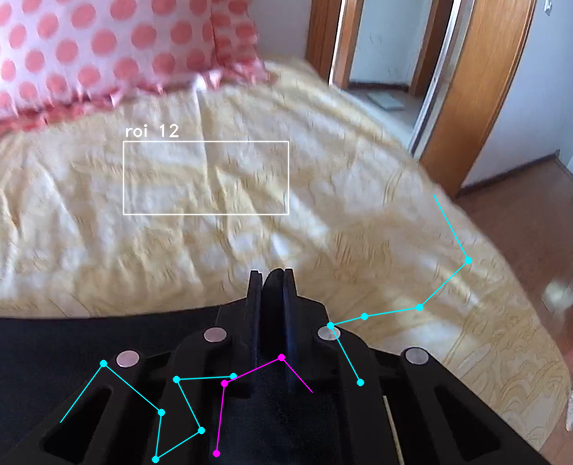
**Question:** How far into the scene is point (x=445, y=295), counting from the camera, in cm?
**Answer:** Approx. 14.9 centimeters

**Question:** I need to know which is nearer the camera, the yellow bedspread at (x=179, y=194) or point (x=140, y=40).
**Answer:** The yellow bedspread at (x=179, y=194)

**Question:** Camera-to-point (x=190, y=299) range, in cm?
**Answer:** Approx. 13.2 centimeters

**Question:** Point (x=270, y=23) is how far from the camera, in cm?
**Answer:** Approx. 39.8 centimeters

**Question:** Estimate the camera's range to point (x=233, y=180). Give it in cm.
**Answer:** Approx. 18.6 centimeters

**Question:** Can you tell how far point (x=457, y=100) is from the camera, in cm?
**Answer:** Approx. 101.9 centimeters

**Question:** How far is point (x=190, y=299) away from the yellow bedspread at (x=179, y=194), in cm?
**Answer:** Approx. 7.6 centimeters

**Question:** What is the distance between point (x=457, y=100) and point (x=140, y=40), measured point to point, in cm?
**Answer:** Approx. 129.7 centimeters

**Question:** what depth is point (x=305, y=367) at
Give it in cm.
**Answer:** Approx. 6.8 centimeters

